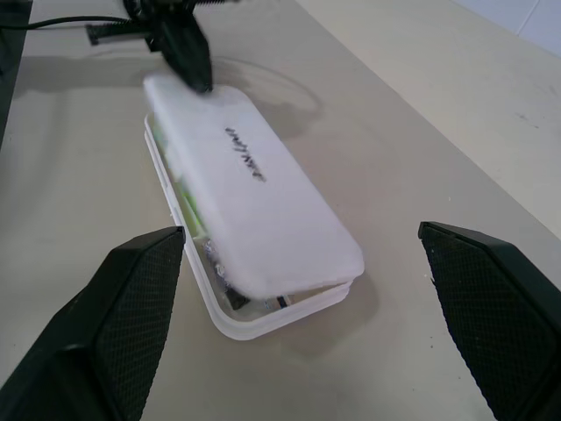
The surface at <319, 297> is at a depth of 186 millimetres.
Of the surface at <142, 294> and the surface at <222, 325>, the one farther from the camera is the surface at <222, 325>.
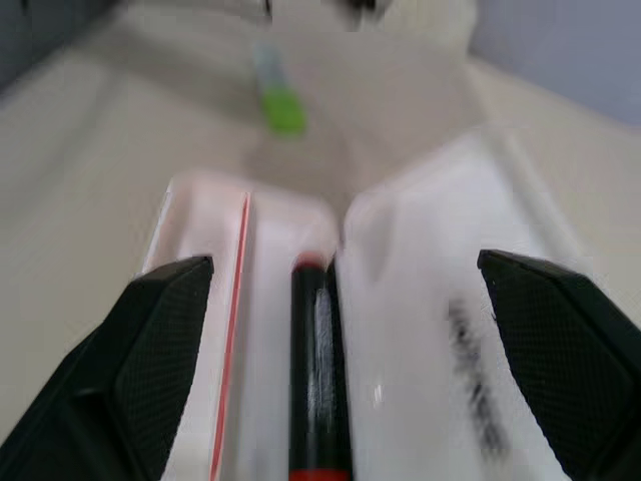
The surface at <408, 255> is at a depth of 174 millimetres.
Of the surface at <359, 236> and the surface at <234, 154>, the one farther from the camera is the surface at <234, 154>.
